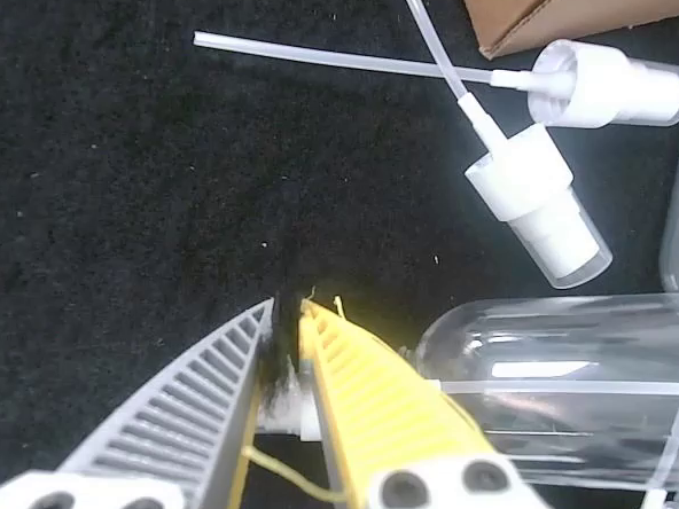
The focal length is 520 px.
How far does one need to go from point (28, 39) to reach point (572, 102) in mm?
154

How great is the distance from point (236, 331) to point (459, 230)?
0.07 m

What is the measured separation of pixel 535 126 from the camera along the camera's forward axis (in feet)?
0.48

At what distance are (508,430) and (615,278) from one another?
6.7cm

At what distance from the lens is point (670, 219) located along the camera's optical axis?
0.529ft

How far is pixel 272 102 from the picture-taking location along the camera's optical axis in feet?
0.49

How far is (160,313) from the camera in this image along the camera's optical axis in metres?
0.14

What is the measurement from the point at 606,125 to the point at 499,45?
45 mm

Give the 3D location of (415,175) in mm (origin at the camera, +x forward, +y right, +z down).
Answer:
(154, 23, -23)

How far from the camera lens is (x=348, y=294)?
0.484 feet

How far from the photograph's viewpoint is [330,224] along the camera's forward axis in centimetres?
14.9

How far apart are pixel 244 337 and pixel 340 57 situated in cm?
8.7

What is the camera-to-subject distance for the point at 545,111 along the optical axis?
15.3cm

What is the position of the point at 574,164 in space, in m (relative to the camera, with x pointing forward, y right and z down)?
(0.162, 0.073, -0.028)

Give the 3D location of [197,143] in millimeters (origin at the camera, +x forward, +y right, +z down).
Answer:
(146, -40, -31)

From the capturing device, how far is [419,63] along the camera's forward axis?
156mm

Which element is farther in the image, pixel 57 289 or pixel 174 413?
pixel 57 289

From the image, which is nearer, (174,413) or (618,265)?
(174,413)

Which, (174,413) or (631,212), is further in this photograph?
(631,212)

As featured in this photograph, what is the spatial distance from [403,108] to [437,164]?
2.0 centimetres

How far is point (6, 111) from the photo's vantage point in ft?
0.46
